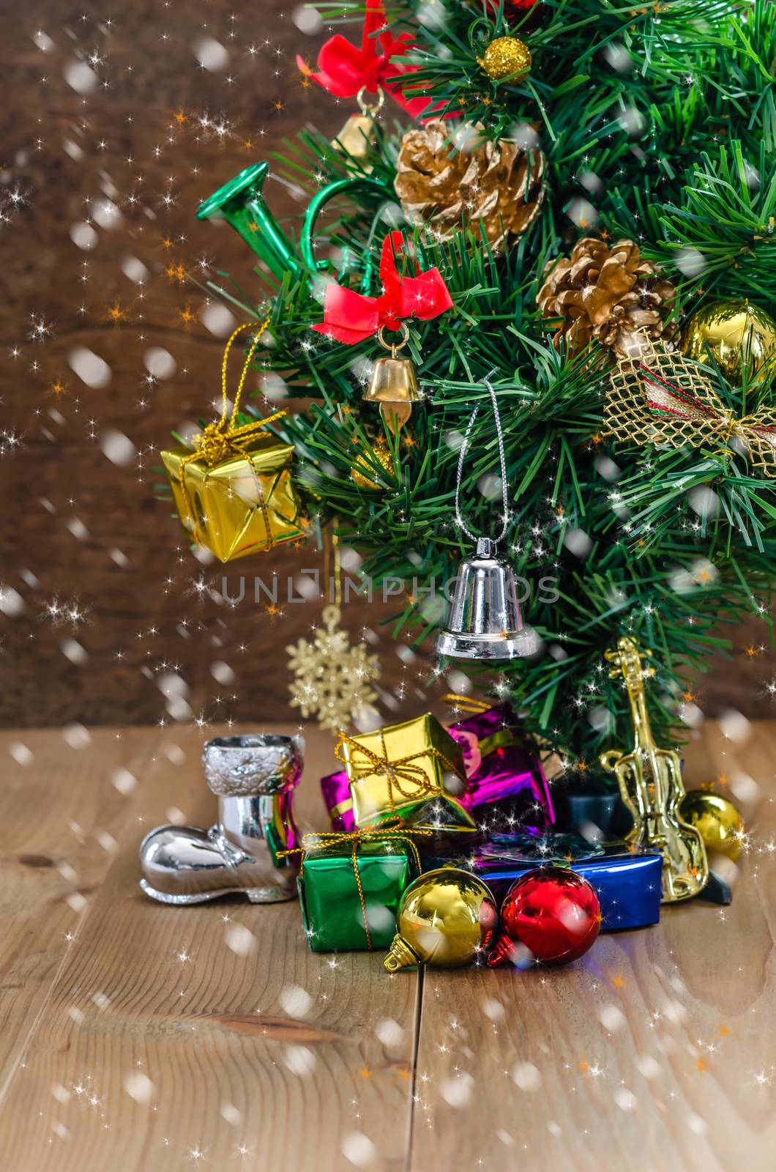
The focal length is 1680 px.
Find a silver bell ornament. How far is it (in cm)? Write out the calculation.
Location: (485, 584)
Endpoints: (483, 380), (485, 659)
Size in pixels = sqrt((485 - 483)^2 + (659 - 380)^2) = 279 px
Actual size: about 9.1 cm
Depth = focal length * actual size / size in pixels = 1680 * 9.1 / 279 = 54.8 cm
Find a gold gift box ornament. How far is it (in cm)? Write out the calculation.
Location: (237, 478)
Endpoints: (235, 558), (237, 328)
Size in pixels = sqrt((237 - 235)^2 + (558 - 328)^2) = 230 px
Actual size: about 7.9 cm
Depth = focal length * actual size / size in pixels = 1680 * 7.9 / 230 = 57.7 cm
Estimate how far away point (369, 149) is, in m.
0.624
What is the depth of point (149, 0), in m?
0.744
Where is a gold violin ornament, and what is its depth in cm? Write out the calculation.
Location: (653, 785)
Endpoints: (618, 640), (684, 898)
Size in pixels = sqrt((684 - 618)^2 + (898 - 640)^2) = 266 px
Actual size: about 9.2 cm
Depth = focal length * actual size / size in pixels = 1680 * 9.2 / 266 = 58.1 cm
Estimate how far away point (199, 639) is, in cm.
80.2
